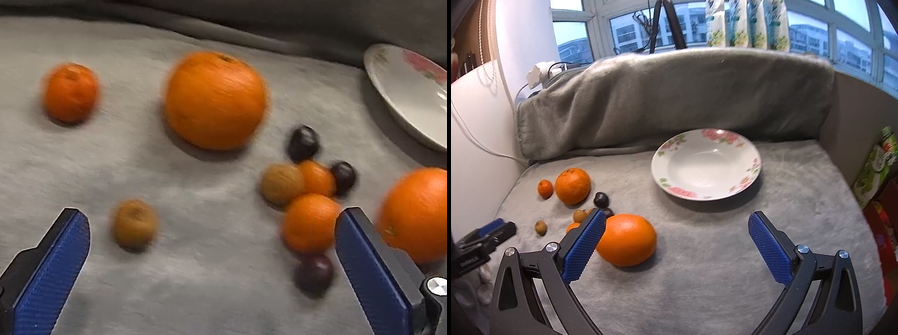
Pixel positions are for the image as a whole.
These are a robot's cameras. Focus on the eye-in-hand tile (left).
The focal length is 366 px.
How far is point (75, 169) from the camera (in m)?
0.213
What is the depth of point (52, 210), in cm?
18.7
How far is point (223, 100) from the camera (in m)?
0.226
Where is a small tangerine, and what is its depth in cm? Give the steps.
Location: (70, 92)
Edges: (62, 125), (78, 63)
Span in pixels = √((78 - 62)² + (125 - 63)²) = 64 px
True span ≈ 4.3 cm
Depth = focal length · true span / span in pixels = 366 · 4.3 / 64 = 24.6 cm
